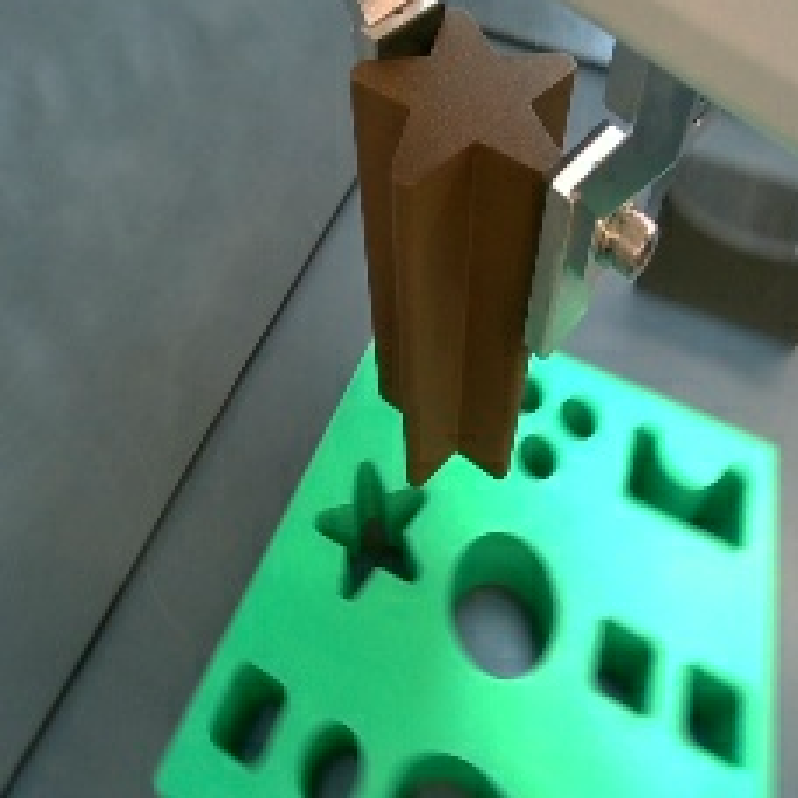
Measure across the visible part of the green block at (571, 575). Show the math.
Physical size ≈ 24.9 cm
Endpoints: (257, 575), (775, 575)
Apparent size = 775 − 257 = 518 px
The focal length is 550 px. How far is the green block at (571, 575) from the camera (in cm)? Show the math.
Distance = focal length × physical size / apparent size = 550 × 24.9 / 518 = 26.4 cm
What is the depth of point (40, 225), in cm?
29.1
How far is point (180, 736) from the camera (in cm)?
22.4
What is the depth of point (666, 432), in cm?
30.2
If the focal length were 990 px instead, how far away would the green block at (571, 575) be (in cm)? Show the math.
Distance = focal length × physical size / apparent size = 990 × 24.9 / 518 = 47.6 cm
